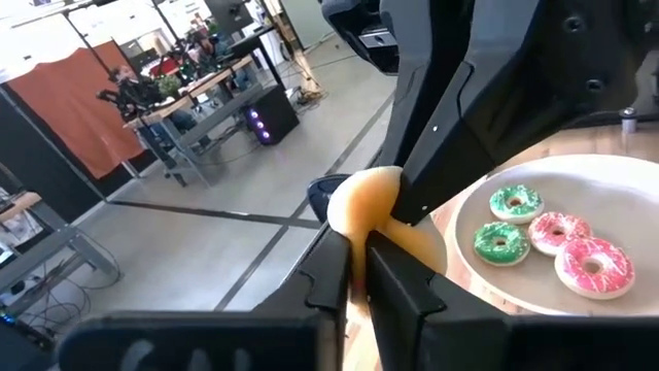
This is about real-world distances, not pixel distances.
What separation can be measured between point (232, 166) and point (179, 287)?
1.77 meters

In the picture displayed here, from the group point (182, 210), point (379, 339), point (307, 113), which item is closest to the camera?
point (379, 339)

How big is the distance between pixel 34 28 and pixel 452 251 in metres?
4.76

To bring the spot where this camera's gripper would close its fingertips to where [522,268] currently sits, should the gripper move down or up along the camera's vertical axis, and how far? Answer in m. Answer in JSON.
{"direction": "down", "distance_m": 0.053}

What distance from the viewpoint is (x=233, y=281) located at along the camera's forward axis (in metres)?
2.01

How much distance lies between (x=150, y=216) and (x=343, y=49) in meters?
4.04

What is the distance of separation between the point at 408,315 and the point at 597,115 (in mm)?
501

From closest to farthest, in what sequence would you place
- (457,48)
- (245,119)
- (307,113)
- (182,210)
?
(457,48)
(182,210)
(245,119)
(307,113)

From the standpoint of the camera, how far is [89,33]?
3.66m

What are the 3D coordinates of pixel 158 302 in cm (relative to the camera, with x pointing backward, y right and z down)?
(-215.8, -113.2, 73.7)

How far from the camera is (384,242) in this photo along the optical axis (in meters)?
0.09

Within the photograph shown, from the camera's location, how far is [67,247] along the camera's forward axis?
9.377 feet

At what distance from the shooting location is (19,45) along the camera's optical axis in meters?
3.35

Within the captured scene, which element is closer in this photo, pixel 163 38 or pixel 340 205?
pixel 340 205

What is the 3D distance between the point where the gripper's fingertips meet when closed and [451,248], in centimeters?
29.1

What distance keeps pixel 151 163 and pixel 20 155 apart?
4.421ft

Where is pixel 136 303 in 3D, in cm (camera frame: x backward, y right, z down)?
(-225.2, -133.0, 77.7)

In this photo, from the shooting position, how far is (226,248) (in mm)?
2359

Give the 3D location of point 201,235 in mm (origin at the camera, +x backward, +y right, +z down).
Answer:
(-2675, -1048, 371)

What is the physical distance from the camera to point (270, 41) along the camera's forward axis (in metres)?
4.93

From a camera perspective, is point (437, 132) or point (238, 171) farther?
point (238, 171)

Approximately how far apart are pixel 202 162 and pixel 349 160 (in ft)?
7.22

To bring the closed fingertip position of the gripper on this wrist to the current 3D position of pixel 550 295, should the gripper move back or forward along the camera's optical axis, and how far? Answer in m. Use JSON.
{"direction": "forward", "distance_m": 0.164}

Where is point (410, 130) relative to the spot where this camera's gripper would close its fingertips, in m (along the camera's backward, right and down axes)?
(-0.004, 0.017, -0.039)

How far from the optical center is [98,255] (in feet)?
8.68

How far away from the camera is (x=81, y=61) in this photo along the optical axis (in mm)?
3701

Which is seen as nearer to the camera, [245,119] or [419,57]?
[419,57]
